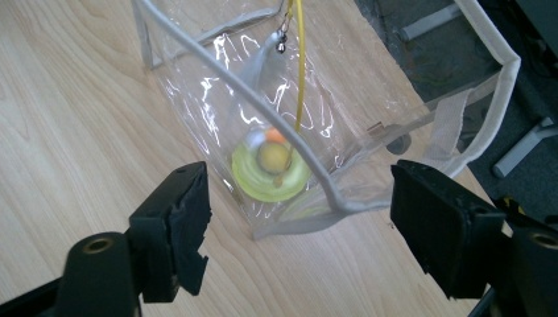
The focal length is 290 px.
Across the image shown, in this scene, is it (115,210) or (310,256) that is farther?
(310,256)

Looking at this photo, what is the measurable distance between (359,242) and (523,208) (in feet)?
4.83

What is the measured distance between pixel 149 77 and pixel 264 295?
0.942 feet

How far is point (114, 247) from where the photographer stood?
61 mm

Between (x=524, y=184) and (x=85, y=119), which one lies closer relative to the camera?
(x=85, y=119)

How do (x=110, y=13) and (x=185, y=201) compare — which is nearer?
(x=185, y=201)

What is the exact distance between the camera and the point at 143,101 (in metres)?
0.33

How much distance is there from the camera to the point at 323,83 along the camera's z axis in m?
0.41

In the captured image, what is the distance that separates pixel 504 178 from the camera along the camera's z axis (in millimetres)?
1378

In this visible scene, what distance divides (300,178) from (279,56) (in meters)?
0.17

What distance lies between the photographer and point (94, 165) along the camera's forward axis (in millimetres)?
303

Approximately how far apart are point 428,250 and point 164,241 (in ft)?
0.23

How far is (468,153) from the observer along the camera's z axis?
19.0 cm

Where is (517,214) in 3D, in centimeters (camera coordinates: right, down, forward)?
(100.1, 23.5, 119.7)

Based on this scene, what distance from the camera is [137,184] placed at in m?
0.31

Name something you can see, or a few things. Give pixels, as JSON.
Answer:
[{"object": "ring toy", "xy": [271, 173]}, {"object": "yellow cord", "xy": [300, 65]}]

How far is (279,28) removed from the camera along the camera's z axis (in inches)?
15.86

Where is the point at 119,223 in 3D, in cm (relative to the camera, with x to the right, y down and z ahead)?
(-16.7, 6.8, 29.8)
